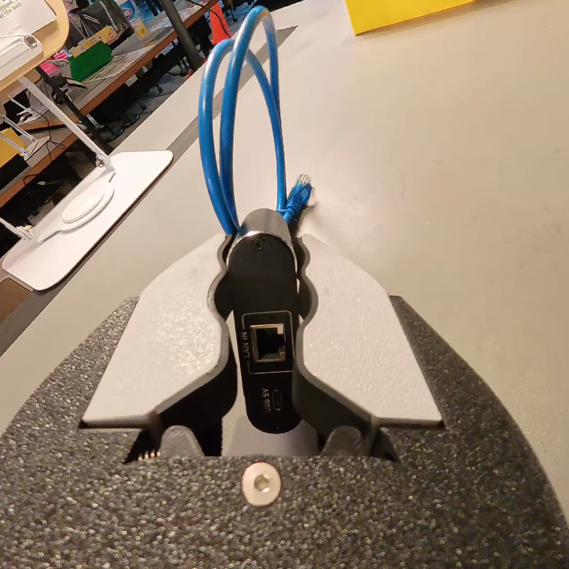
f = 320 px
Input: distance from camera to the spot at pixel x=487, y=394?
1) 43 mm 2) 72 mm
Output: 2
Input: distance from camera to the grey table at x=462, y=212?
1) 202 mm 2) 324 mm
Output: 1
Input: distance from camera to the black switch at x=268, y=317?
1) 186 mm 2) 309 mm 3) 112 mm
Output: 3
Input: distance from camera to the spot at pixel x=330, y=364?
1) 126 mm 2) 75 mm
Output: 2
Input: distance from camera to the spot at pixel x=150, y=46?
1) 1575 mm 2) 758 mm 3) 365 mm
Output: 1
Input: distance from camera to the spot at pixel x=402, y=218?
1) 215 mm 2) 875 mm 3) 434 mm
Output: 1
